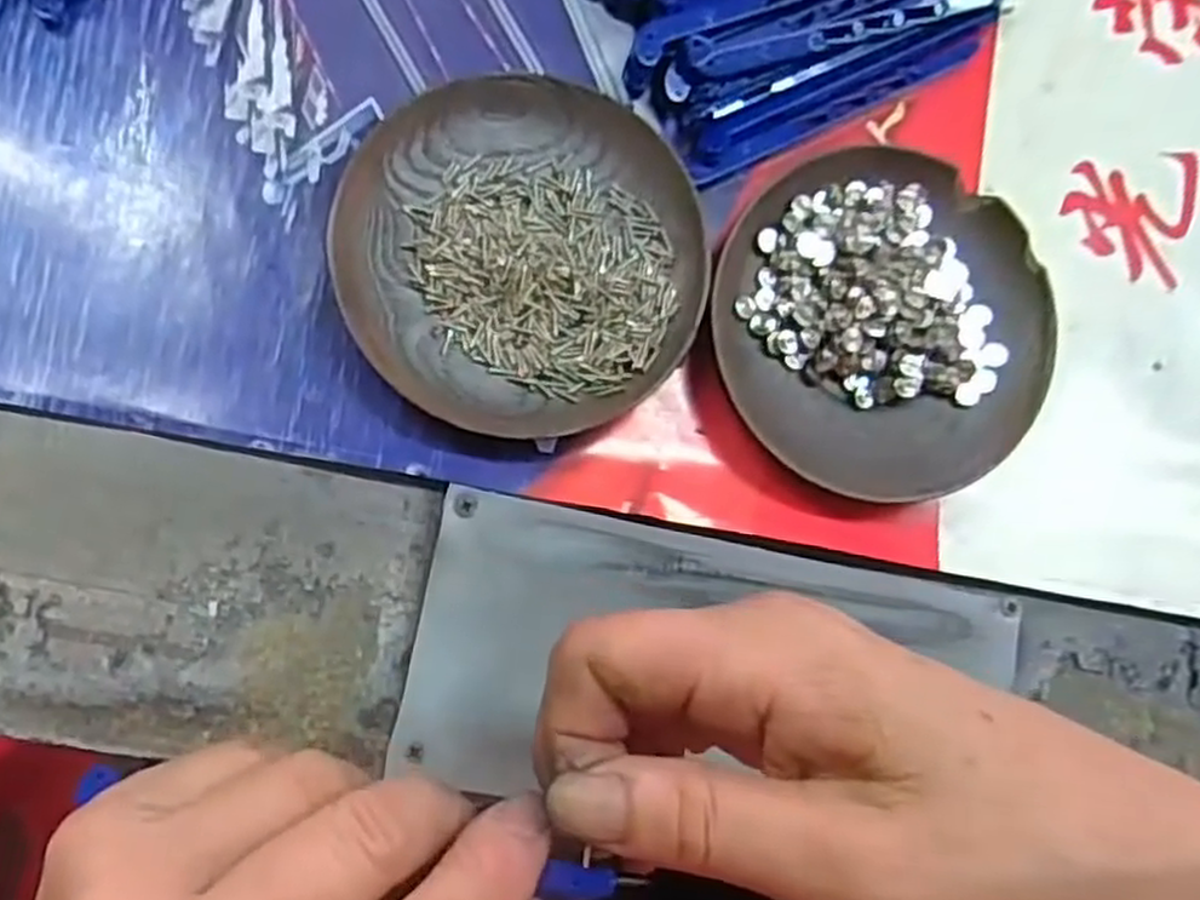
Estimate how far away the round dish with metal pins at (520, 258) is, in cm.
28.9
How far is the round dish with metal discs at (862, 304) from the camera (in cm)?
29.8
